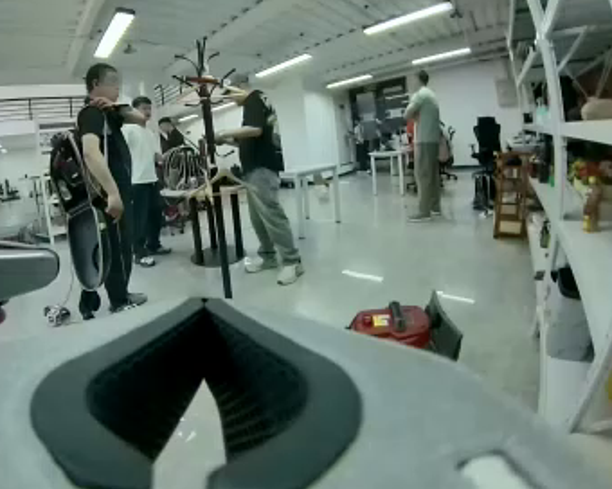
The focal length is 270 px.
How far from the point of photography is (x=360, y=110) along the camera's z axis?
17.534ft

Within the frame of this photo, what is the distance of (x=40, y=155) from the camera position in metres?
2.39

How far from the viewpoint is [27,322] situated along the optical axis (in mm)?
1299

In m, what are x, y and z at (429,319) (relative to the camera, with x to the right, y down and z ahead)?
(0.457, 0.282, 1.064)

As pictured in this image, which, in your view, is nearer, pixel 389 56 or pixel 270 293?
pixel 270 293

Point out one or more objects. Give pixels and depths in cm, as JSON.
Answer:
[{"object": "vacuum cleaner", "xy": [398, 326], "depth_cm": 97.1}]

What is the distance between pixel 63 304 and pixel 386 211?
3921mm

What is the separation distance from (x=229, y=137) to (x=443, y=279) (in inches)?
73.73

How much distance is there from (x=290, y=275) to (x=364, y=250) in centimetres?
88.6

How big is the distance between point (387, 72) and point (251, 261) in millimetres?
4926

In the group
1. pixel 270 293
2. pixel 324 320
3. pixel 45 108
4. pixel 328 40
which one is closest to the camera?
pixel 324 320

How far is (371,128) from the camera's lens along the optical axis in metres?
5.36

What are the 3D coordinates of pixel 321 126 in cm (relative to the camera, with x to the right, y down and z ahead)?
(40.0, -228.5, 520.4)

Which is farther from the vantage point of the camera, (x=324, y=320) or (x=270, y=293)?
(x=270, y=293)

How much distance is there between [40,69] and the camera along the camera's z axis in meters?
2.10

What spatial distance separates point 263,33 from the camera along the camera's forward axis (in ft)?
10.81

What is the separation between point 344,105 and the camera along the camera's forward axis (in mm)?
5345

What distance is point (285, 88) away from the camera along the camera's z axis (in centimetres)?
482.2
